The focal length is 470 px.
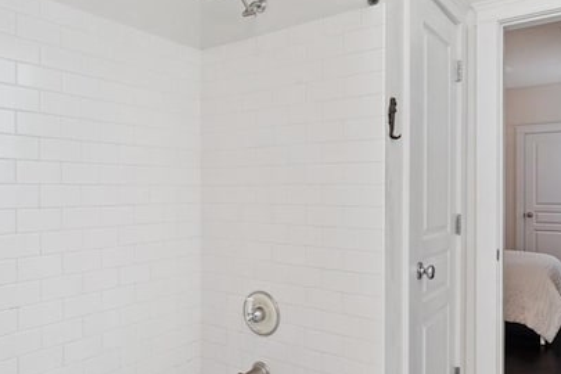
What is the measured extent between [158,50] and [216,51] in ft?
0.97

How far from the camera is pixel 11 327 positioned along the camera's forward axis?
1468 mm

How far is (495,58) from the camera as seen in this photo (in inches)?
103

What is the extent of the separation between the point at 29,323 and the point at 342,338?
1155 millimetres

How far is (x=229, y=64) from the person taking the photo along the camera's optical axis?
7.25 feet

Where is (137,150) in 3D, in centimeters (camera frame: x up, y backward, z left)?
(15, -195, 60)

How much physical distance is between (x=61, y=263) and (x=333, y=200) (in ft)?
3.47

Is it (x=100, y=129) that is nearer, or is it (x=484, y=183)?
(x=100, y=129)

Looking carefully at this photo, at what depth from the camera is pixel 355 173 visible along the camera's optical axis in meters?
1.84

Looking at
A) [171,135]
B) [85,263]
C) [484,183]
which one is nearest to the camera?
[85,263]

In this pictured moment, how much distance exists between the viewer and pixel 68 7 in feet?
5.54

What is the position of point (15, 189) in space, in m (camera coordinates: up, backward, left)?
(-0.01, -1.50, 0.88)

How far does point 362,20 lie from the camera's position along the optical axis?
1.85 metres

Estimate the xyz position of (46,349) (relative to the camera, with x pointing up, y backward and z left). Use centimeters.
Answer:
(-57, -157, 83)

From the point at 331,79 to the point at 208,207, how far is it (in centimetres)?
83

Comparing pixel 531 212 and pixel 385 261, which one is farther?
pixel 531 212

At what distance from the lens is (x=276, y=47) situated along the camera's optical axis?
207 centimetres

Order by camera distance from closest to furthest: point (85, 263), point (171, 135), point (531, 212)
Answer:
point (85, 263), point (171, 135), point (531, 212)

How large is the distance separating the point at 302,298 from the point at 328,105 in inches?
31.2

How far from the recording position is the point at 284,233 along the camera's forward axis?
2.02m

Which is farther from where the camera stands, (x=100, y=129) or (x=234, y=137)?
(x=234, y=137)

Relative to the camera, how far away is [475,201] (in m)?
2.61

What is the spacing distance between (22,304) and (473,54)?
245 centimetres
